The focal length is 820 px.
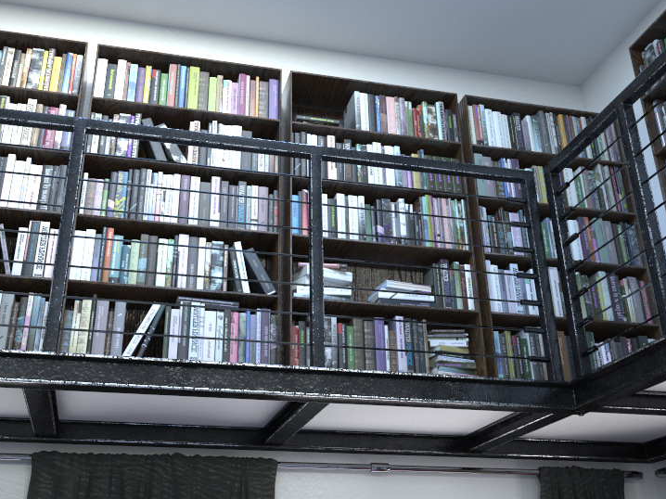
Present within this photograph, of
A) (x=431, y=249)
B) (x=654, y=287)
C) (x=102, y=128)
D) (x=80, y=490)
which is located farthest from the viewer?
(x=431, y=249)

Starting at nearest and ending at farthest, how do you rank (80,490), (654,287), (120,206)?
(654,287), (80,490), (120,206)

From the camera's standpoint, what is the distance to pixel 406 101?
4.04 metres

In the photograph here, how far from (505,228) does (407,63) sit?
3.81 feet

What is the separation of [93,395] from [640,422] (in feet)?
7.11

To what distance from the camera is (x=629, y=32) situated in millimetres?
4291

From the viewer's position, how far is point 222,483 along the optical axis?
325cm

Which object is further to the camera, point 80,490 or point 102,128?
point 80,490

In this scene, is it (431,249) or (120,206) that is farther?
(431,249)

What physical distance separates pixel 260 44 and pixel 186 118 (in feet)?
2.54

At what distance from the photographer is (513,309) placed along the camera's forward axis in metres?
3.72

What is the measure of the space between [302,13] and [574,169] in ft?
5.26

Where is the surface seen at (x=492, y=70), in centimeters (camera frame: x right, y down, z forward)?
(89, -100, 457)

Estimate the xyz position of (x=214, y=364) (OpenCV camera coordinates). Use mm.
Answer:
(-366, 352, 2554)

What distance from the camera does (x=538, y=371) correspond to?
143 inches

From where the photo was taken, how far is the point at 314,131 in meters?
3.84

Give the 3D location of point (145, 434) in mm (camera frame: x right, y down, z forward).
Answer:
(-746, 732, 3295)

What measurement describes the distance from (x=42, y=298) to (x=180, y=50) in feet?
5.13

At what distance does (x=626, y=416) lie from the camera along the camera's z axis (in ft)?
10.9

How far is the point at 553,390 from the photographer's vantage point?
9.40ft

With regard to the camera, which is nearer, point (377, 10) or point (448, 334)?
point (448, 334)

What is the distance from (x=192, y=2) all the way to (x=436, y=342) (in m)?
2.02

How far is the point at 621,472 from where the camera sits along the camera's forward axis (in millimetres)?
3735
